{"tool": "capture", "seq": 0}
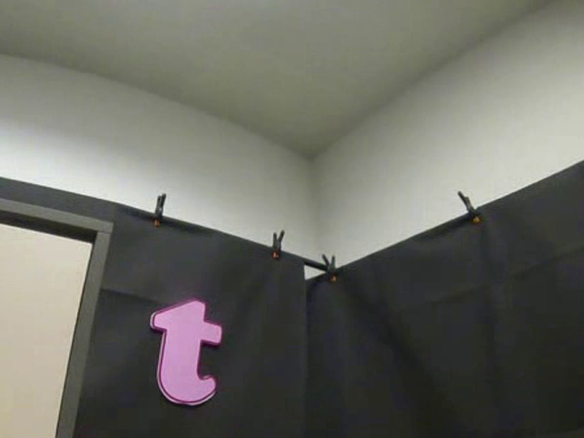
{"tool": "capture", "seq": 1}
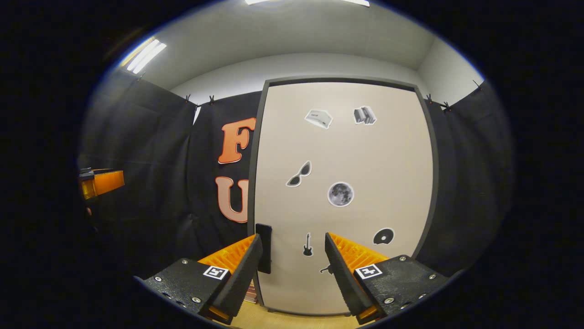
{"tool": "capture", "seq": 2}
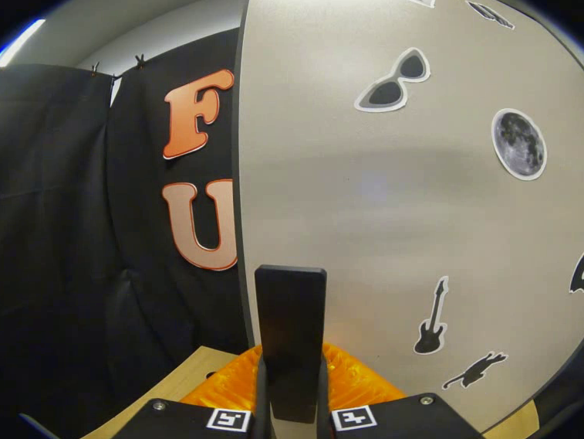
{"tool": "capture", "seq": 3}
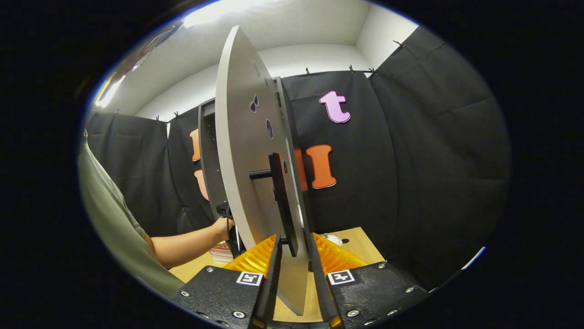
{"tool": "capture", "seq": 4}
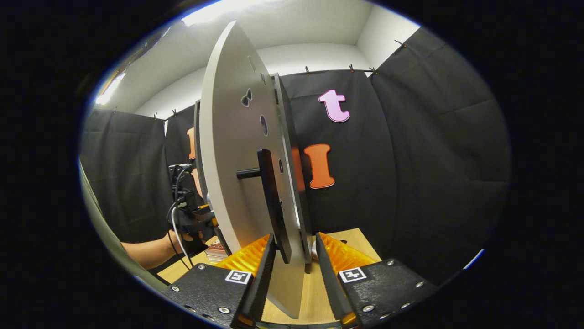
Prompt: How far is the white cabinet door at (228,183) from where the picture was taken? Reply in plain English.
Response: Its depth is about 117 millimetres.

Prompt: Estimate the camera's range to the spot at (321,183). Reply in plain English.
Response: Its depth is about 903 millimetres.

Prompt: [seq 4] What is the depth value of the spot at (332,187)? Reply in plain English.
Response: That's 893 millimetres.

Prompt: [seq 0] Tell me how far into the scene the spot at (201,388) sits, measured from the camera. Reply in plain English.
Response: 1021 millimetres from the camera.

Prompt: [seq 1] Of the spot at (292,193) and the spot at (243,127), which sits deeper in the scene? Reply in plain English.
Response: the spot at (243,127)

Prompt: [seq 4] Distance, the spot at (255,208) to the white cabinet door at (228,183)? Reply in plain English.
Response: Somewhere around 60 millimetres.

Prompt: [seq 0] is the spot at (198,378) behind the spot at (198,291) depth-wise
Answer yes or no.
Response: No.

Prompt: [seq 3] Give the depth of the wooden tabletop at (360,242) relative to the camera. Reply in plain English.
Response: Roughly 627 millimetres.

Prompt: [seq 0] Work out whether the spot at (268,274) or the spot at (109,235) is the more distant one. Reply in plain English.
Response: The farther one is the spot at (268,274).

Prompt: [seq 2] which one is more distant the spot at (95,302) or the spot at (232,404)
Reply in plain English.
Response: Farther: the spot at (95,302)

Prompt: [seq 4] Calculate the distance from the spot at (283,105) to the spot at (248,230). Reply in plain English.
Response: About 443 millimetres apart.

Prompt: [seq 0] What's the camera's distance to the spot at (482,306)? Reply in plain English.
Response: I'd estimate 1048 millimetres.

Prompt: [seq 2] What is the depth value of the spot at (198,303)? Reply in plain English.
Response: 669 millimetres from the camera.

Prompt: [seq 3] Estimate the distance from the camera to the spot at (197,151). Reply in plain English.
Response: The spot at (197,151) sits about 786 millimetres away.

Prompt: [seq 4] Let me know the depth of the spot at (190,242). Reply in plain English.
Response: The camera is 221 millimetres from the spot at (190,242).

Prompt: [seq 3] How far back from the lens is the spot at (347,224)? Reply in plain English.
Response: Around 878 millimetres.

